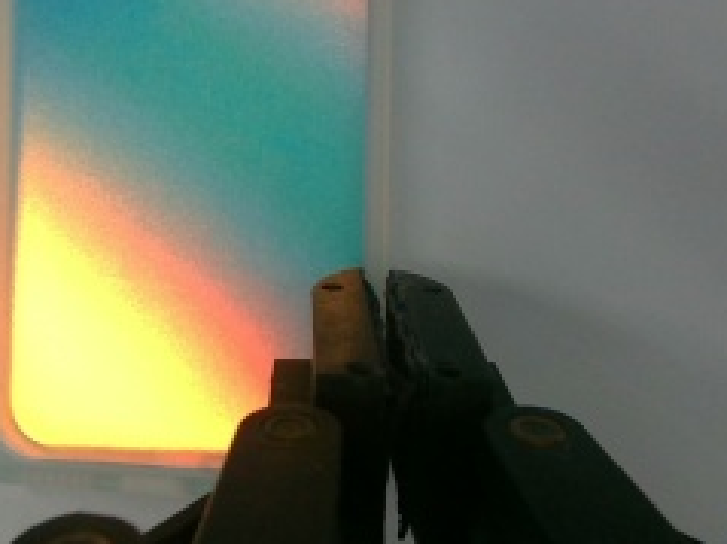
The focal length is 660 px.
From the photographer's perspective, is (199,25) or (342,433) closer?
(342,433)

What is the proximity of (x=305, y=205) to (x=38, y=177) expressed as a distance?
49 mm

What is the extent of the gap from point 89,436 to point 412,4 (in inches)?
3.46

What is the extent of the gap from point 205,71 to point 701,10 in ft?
0.26

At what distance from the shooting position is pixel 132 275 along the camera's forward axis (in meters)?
0.11

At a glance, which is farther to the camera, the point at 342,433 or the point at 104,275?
the point at 104,275

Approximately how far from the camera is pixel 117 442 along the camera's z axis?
103 mm

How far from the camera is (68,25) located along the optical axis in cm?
11.3

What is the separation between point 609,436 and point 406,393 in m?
0.05

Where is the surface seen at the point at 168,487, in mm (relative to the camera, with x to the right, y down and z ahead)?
(-30, 33, 98)

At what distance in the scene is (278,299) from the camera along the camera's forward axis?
4.41 inches

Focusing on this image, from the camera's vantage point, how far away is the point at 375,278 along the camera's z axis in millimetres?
107

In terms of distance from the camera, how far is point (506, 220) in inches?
4.28

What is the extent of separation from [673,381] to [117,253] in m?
0.10

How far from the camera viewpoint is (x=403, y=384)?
76 millimetres

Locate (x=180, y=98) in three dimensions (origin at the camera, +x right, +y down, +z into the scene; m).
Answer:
(-0.031, -0.030, 0.112)

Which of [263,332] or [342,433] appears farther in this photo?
[263,332]

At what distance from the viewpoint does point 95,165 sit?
114 millimetres

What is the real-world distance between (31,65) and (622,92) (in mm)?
100

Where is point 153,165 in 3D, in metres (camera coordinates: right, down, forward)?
(-0.036, -0.018, 0.113)

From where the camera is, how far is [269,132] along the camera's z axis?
0.11 metres
